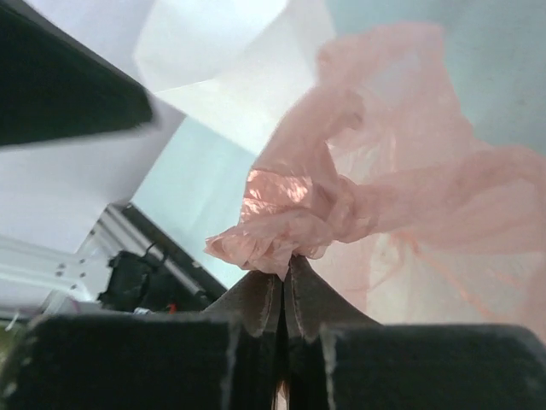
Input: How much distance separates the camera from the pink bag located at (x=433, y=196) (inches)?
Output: 18.3 in.
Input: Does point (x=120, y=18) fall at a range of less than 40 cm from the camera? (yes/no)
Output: No.
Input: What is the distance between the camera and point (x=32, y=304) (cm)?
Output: 81.8 cm.
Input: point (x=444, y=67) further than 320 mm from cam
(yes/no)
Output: Yes.
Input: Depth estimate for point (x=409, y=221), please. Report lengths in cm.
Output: 47.3 cm.
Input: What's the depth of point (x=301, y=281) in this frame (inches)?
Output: 3.9 in.
